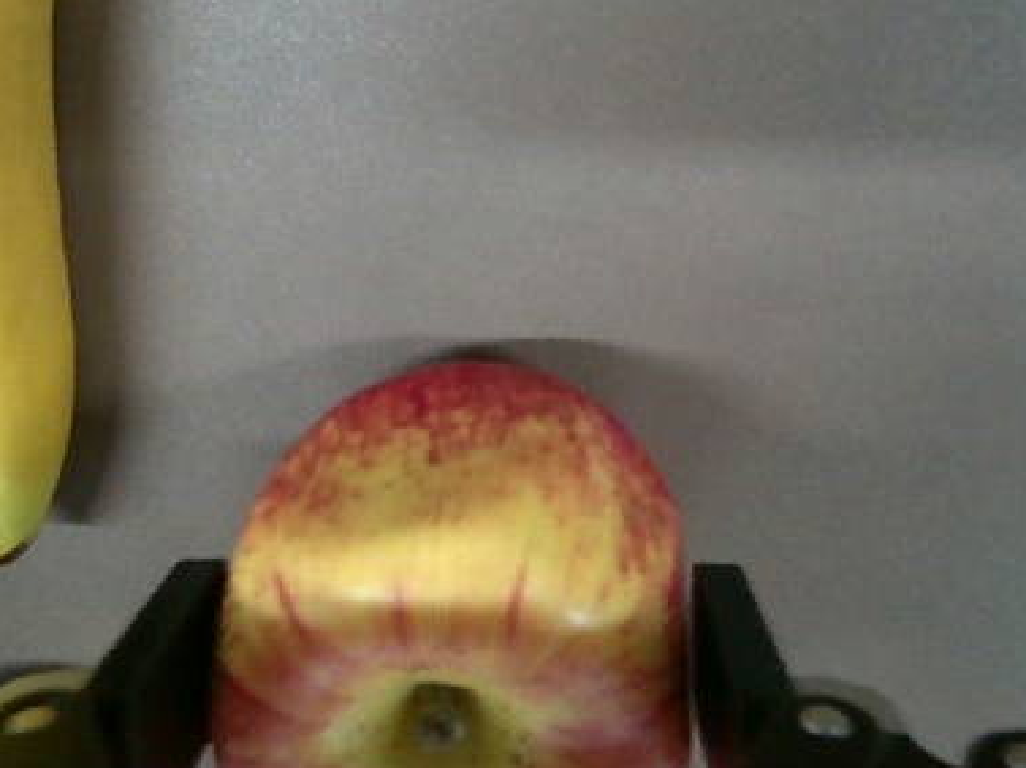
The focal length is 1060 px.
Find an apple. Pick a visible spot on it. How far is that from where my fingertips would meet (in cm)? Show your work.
Where the fingertips would meet: at (458, 642), depth ≈ 16.4 cm
Apple: at (451, 693), depth ≈ 14.2 cm
Ahead = object depth - fingertip depth = 14.2 - 16.4 = -2.2 cm
Right of the fingertips ≈ 0.0 cm
Down from the fingertips ≈ -0.2 cm
Distance = sqrt(ahead^2 + right^2 + down^2) = sqrt((-2.2)^2 + 0.0^2 + (-0.2)^2) = 2.2 cm
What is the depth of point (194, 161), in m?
0.182
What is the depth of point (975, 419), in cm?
17.9
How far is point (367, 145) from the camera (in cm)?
17.8
